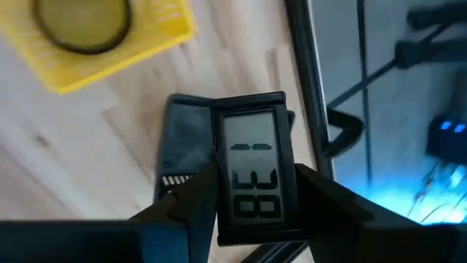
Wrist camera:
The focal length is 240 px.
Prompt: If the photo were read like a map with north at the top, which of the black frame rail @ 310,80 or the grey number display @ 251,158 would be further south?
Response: The grey number display

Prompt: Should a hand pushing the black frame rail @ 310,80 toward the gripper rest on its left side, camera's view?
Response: No

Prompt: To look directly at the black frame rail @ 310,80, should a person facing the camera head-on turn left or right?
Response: Left

